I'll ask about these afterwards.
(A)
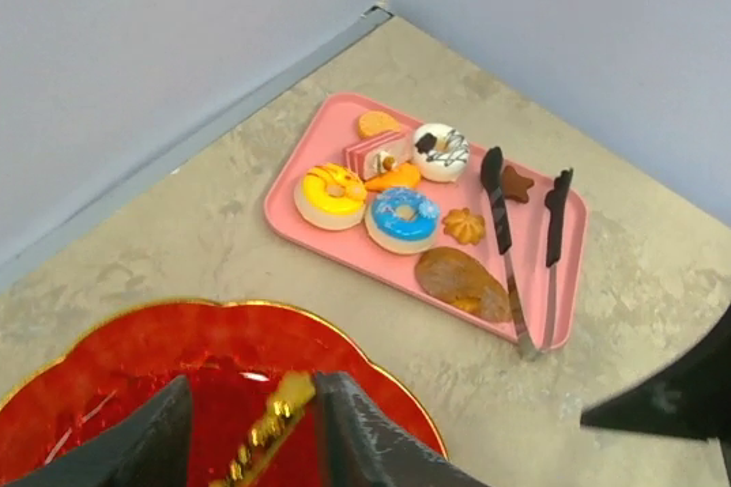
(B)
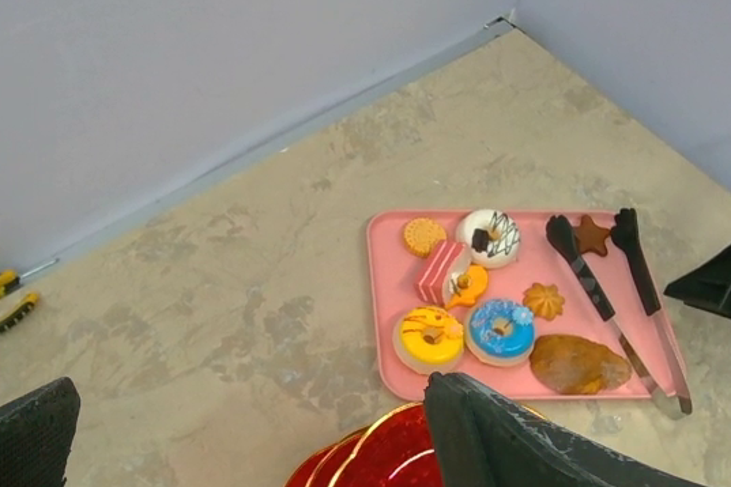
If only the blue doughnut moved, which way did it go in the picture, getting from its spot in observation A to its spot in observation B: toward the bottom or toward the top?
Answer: Toward the bottom.
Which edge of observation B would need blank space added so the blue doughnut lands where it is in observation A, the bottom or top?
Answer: Bottom.
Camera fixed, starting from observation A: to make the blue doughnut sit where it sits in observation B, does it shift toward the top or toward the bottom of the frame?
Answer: Toward the bottom.
